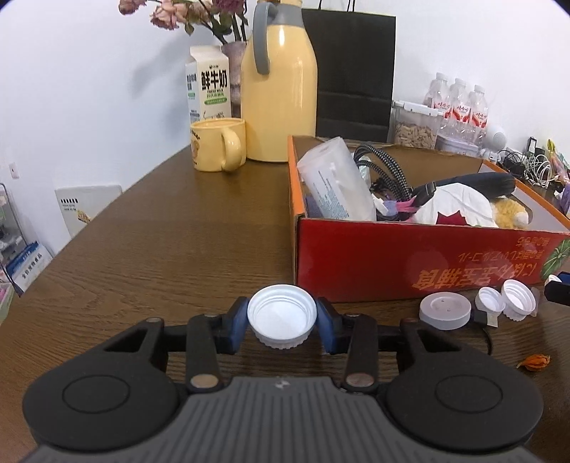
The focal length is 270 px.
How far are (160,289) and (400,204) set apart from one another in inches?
8.50

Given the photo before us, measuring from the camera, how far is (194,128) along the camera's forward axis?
38.5cm

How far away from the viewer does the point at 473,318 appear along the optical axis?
154mm

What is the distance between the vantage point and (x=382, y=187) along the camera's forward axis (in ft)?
1.10

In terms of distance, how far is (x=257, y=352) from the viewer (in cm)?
15.5

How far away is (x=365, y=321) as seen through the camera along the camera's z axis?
0.10 metres

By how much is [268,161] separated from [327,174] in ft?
0.87

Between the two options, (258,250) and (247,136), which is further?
(247,136)

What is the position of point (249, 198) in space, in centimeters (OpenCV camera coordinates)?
(-4.2, -5.0, 33.6)

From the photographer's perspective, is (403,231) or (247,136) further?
(247,136)

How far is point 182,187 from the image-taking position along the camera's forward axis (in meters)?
0.37

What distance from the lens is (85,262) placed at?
0.22 meters

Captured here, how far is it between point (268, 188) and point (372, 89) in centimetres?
34.1

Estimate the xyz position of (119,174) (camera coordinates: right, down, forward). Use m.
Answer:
(-0.553, -0.216, 0.768)

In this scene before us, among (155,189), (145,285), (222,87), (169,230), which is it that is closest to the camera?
(145,285)

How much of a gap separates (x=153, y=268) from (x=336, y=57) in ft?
1.70

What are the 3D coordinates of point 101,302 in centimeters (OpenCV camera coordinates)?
(-15.1, 5.4, 18.1)

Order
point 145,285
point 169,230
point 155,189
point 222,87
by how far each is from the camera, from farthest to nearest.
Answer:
point 222,87 → point 155,189 → point 169,230 → point 145,285

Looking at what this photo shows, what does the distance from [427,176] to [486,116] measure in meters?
0.43

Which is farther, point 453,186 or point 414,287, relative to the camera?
point 453,186

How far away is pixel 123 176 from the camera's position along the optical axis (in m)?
0.77

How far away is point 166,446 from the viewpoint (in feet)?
0.12

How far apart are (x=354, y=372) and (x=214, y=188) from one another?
33.6 centimetres
